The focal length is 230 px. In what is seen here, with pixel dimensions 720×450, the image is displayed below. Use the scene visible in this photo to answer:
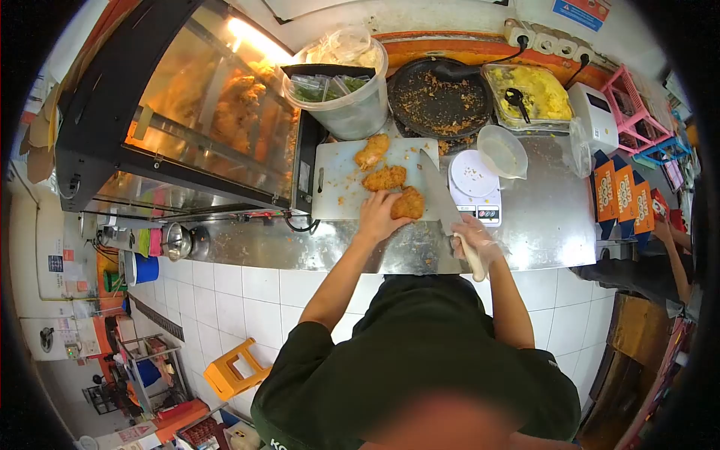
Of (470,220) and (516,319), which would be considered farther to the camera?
(470,220)

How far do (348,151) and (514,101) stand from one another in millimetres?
520

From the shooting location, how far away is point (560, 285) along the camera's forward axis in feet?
3.600

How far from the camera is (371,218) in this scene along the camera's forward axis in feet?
1.640

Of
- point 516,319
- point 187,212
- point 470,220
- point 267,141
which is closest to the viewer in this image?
point 516,319

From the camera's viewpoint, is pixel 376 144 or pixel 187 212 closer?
pixel 376 144

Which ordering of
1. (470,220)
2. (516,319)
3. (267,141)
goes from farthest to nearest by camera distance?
(267,141), (470,220), (516,319)

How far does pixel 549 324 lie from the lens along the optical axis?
1086 mm

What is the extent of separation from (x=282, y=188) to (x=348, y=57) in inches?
14.29

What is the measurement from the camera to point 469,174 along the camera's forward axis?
0.521m

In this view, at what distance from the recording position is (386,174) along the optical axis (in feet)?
1.901

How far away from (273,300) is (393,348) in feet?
5.320

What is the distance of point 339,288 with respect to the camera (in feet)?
1.491

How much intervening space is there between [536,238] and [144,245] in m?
1.896

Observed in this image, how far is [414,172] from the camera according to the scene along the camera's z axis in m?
0.580

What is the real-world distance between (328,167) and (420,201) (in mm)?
279

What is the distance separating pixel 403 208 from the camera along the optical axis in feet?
1.851

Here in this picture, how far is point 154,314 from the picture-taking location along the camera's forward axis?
244.4 cm

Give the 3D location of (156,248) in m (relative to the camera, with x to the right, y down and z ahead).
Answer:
(-1.148, 0.105, 0.944)

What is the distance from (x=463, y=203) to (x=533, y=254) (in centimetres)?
24.8

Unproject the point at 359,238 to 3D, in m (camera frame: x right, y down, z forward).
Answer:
(0.004, 0.017, 0.508)

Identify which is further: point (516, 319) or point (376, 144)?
point (376, 144)

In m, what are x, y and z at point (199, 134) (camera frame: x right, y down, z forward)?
(-0.247, -0.150, 0.275)
